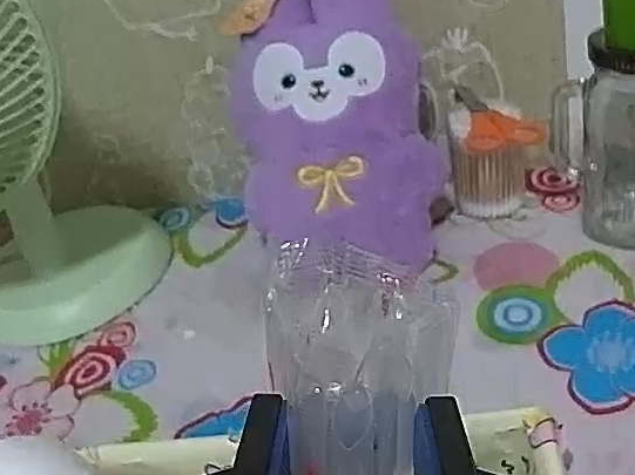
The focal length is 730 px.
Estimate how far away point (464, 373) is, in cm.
39.7
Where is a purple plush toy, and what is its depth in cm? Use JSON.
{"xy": [326, 81], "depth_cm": 46.9}
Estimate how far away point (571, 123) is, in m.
0.508
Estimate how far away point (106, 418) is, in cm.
41.2
